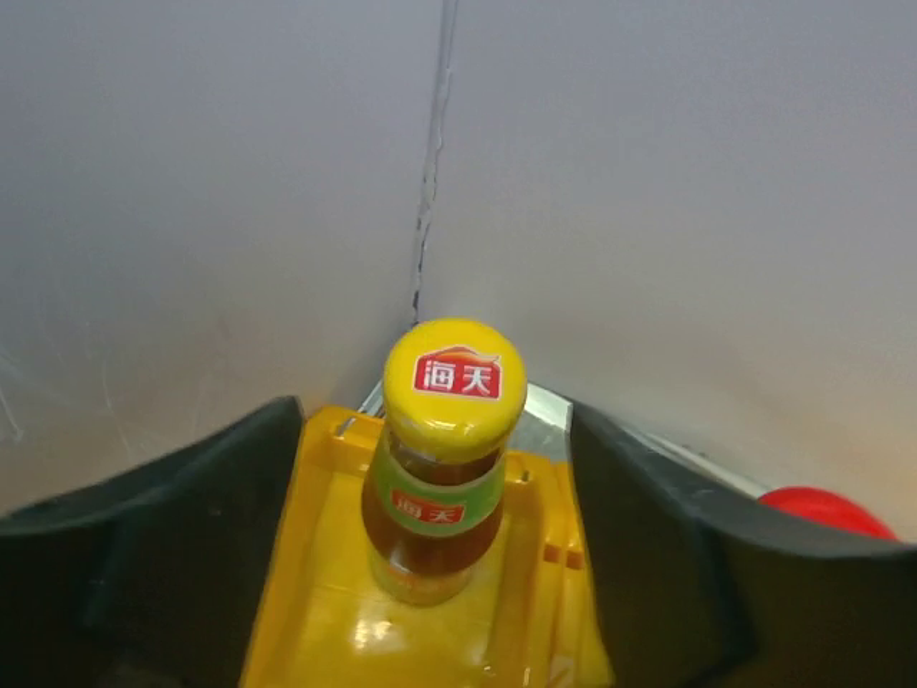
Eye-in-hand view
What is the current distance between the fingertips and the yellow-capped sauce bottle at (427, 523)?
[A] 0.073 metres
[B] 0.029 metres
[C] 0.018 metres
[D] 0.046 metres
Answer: D
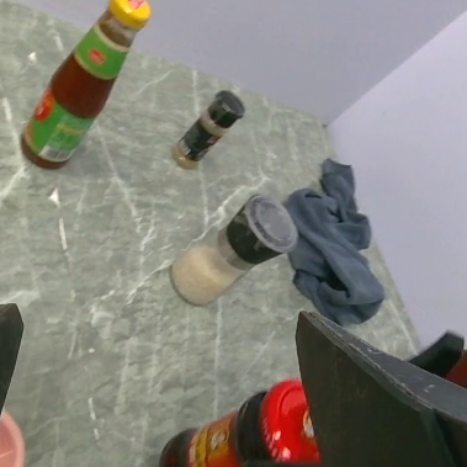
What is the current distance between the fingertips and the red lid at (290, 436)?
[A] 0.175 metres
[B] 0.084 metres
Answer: A
